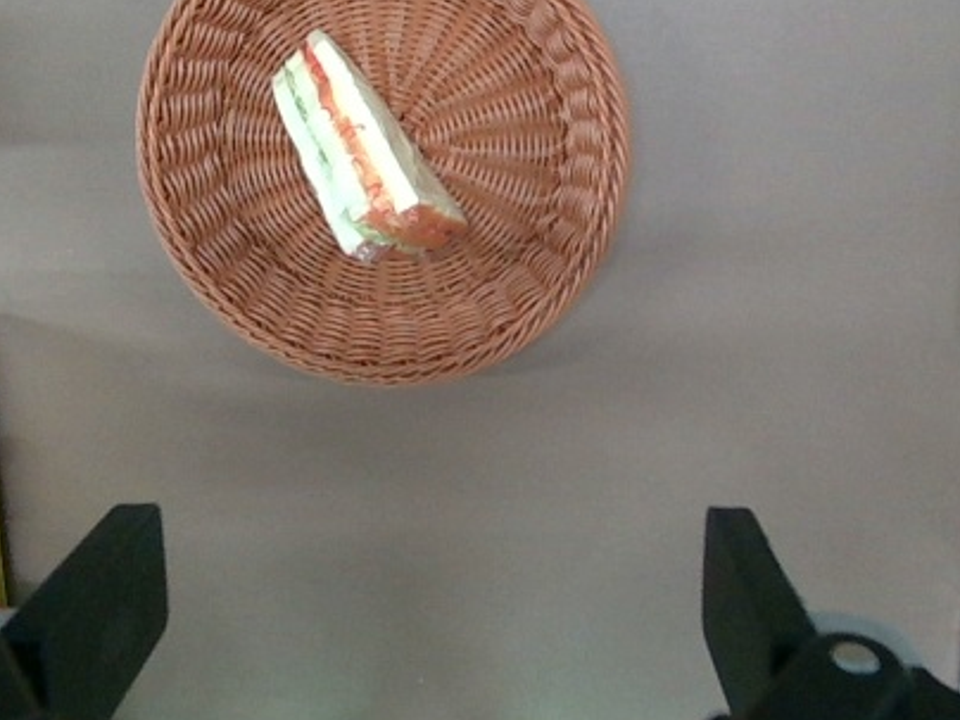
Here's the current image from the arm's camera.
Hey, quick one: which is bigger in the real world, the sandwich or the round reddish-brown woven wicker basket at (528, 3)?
the round reddish-brown woven wicker basket
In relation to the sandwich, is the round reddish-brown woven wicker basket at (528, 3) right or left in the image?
right
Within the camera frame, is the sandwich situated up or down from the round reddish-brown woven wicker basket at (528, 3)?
down
